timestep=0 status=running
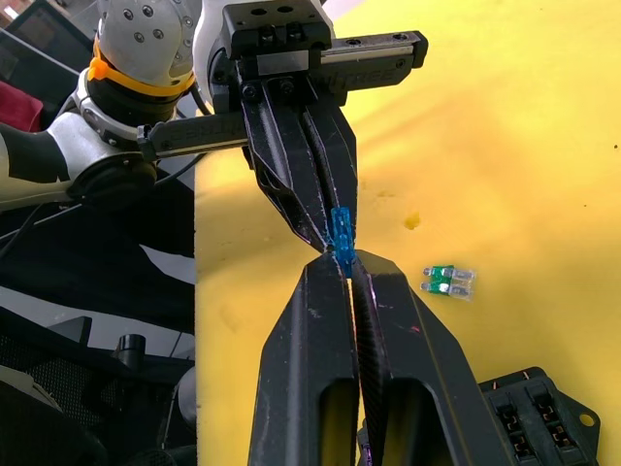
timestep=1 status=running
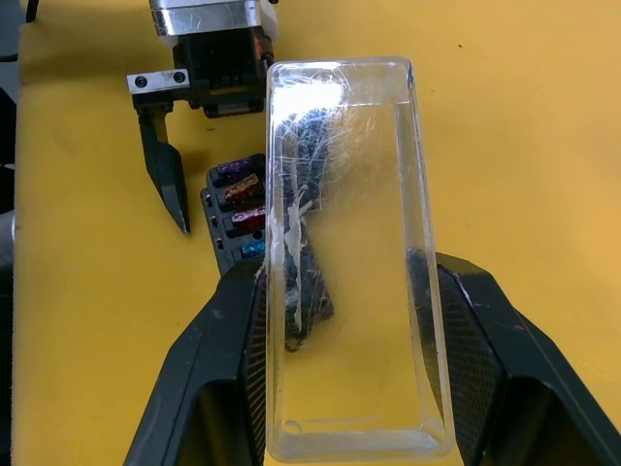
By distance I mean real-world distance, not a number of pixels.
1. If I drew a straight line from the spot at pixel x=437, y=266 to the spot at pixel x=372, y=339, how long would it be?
23 mm
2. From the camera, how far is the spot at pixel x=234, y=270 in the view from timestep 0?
306 mm
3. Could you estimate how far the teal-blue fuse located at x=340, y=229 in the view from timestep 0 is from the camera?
97 mm
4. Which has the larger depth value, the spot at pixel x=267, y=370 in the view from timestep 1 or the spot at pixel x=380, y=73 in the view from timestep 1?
The spot at pixel x=380, y=73 in the view from timestep 1
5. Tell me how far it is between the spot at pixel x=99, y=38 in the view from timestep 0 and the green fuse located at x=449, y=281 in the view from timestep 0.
246 mm
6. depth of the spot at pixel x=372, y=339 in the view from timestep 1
81 mm
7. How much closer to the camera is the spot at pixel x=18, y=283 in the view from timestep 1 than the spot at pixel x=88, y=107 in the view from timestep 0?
48 mm
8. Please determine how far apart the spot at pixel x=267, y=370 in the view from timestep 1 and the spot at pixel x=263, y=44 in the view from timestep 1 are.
157 mm
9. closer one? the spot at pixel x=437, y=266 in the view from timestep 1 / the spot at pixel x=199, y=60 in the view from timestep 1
The spot at pixel x=437, y=266 in the view from timestep 1
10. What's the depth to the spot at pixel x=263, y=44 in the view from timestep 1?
181 mm
